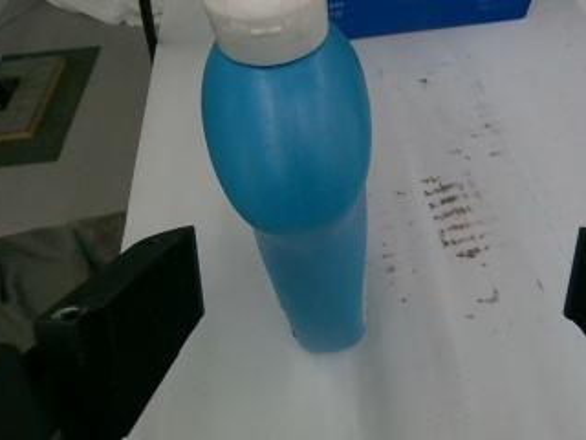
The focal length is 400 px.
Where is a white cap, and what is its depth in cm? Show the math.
Position in the image: (270, 32)
Edges: (215, 33), (325, 33)
Span in the image = 325 - 215 = 110 px
Real span ≈ 2.7 cm
Distance = focal length * real span / span in the image = 400 * 2.7 / 110 = 9.8 cm
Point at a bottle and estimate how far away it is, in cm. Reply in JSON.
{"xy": [284, 107], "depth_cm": 10.3}
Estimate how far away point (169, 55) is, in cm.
40.9
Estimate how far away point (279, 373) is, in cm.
23.1
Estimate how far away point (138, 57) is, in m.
1.50
